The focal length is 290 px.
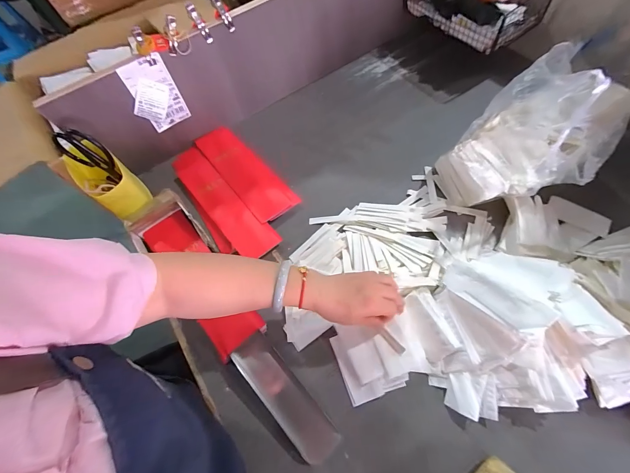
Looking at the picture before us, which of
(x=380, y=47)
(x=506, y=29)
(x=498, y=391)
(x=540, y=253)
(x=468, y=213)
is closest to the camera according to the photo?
(x=498, y=391)

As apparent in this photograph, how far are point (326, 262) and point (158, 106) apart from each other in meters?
0.434

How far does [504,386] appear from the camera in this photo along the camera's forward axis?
37.9 centimetres

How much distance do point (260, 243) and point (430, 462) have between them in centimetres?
40.5

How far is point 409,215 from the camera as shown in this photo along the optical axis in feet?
1.698

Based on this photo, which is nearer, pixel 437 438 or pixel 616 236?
pixel 437 438

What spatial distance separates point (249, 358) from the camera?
42.9 cm

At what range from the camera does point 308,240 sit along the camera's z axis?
1.709 feet

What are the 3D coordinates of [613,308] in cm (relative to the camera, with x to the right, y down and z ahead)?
(38.4, 9.3, 37.2)

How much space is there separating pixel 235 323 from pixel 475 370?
34.2cm

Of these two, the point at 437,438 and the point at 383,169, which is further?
the point at 383,169

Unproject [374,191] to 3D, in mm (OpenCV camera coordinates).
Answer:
(116, -87, 557)

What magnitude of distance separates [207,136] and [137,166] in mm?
161

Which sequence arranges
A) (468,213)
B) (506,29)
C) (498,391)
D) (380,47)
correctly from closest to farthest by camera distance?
1. (498,391)
2. (468,213)
3. (506,29)
4. (380,47)

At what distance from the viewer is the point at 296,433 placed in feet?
1.299

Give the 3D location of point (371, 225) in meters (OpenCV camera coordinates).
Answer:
(0.102, -0.021, 0.516)

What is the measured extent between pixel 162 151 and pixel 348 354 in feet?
1.835

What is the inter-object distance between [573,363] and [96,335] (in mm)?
534

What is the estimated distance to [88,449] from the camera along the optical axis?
0.619 ft

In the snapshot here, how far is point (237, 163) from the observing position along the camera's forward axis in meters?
0.596

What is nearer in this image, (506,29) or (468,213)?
(468,213)

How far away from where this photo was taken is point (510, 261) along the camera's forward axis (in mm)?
442

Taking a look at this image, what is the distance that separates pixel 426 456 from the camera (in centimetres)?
37.6
